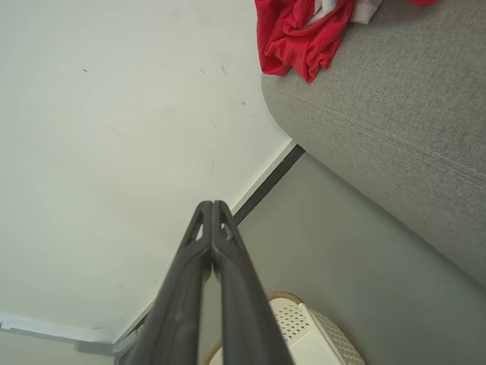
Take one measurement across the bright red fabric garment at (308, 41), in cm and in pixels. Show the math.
Real size ≈ 10.2 cm
Endpoints: (257, 41), (340, 41)
Apparent size = 340 - 257 = 83 px
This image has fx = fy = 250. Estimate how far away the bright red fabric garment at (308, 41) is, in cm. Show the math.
Distance = focal length * real size / apparent size = 250 * 10.2 / 83 = 30.7 cm
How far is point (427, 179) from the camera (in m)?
0.191
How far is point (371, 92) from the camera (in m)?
0.227
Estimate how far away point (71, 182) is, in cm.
64.0
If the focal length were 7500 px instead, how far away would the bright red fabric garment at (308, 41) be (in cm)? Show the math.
Distance = focal length * real size / apparent size = 7500 * 10.2 / 83 = 921.7 cm
